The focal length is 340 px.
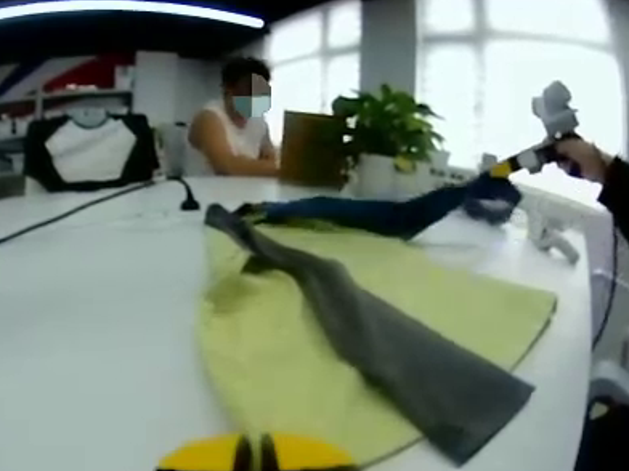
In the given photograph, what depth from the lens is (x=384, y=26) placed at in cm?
267.9

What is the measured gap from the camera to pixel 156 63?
172.14 inches

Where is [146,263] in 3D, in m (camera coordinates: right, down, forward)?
(-0.163, 0.024, 0.297)

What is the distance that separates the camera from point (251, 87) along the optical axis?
1.280m

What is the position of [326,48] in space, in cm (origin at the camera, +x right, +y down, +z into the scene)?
(21.2, -209.0, 333.5)

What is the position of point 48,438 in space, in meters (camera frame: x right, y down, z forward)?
(-0.110, 0.083, 0.088)

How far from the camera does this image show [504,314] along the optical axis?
267mm

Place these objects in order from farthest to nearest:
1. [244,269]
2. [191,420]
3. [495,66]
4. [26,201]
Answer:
[495,66]
[26,201]
[244,269]
[191,420]

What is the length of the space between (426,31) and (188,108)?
12.557 ft

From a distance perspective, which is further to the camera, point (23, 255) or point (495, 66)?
point (495, 66)

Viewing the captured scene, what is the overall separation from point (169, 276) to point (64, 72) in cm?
539.4

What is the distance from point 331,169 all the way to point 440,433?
40.12 inches

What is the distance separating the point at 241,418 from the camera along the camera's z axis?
0.417 ft

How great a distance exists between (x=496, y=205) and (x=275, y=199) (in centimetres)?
64.4

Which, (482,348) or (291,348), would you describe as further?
(482,348)

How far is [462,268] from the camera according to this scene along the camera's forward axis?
402mm

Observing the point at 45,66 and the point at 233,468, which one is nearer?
the point at 233,468

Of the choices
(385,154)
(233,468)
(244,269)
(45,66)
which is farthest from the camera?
(45,66)

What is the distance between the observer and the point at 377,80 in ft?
9.382

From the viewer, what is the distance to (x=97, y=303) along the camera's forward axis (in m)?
0.208

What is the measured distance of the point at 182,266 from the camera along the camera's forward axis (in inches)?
11.87

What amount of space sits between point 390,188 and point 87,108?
15.646ft

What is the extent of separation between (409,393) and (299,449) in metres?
0.087
